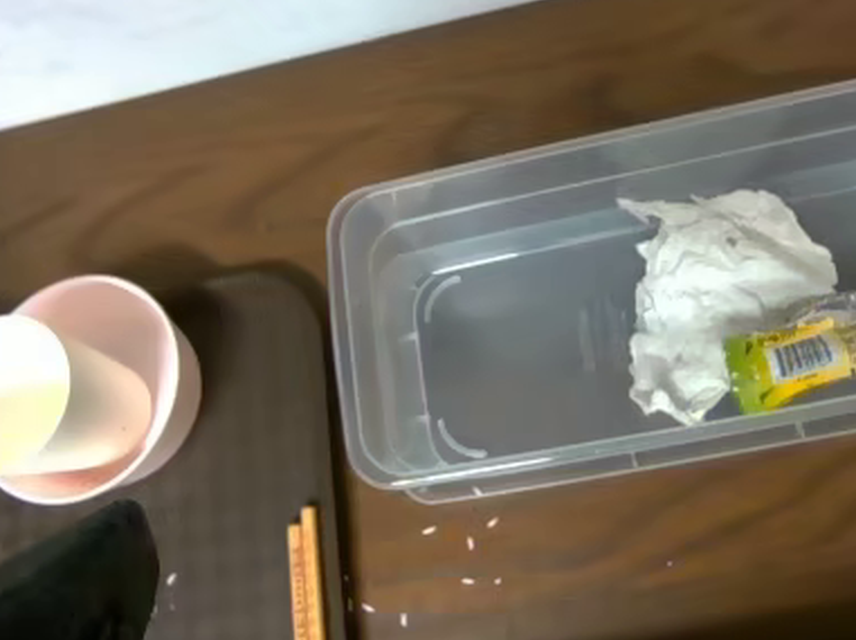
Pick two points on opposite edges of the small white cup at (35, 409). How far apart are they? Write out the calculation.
Real size ≈ 7.3 cm
Endpoints: (28, 318), (40, 473)
Size in pixels = sqrt((40 - 28)^2 + (473 - 318)^2) = 155 px
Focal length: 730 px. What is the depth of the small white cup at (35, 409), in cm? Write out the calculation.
Depth = focal length * real size / size in pixels = 730 * 7.3 / 155 = 34.4 cm
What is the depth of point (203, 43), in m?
0.453
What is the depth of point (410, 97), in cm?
45.7
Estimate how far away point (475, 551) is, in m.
0.372
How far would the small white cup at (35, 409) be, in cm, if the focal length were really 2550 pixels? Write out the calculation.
Depth = focal length * real size / size in pixels = 2550 * 7.3 / 155 = 120.1 cm
